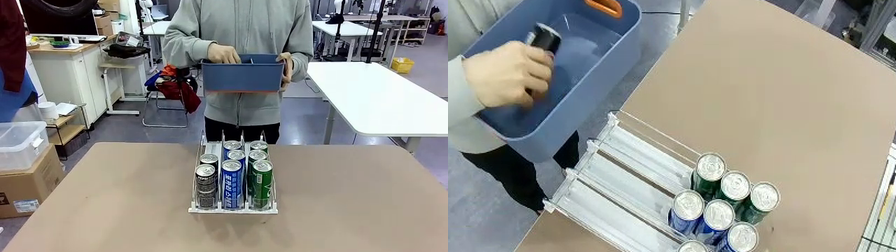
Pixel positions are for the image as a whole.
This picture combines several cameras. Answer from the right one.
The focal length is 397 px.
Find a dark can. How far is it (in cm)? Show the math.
Location: (541, 39)
Edge pixels: (532, 32), (560, 45)
Apparent size = sqrt((560 - 532)^2 + (45 - 32)^2) = 31 px
Actual size: about 4.5 cm
Distance = focal length * actual size / apparent size = 397 * 4.5 / 31 = 57.6 cm
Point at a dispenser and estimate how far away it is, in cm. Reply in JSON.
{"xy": [617, 192], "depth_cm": 78.2}
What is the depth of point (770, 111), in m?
0.874
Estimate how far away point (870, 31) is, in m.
1.780
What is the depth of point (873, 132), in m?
0.856
